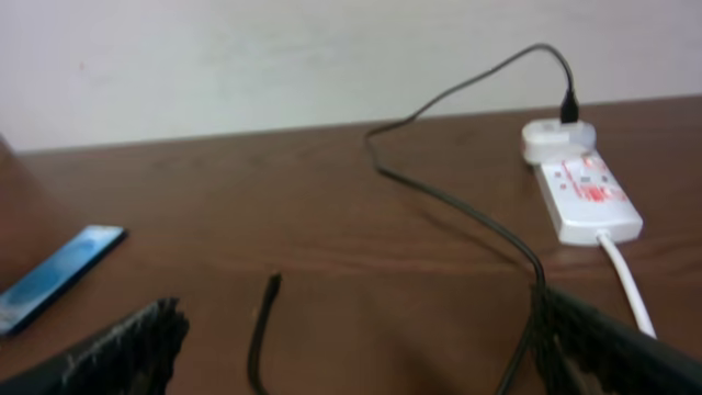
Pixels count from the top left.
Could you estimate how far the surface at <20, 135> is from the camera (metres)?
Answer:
That's 0.811 metres.
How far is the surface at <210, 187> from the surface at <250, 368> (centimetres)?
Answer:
About 32.8 centimetres, straight-line.
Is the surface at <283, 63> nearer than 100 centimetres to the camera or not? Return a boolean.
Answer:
True
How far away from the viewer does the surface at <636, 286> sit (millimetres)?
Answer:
Approximately 273 millimetres.
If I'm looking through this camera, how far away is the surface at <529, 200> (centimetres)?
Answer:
About 37.8 centimetres from the camera.
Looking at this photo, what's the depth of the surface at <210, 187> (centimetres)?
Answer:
Roughly 54.1 centimetres.
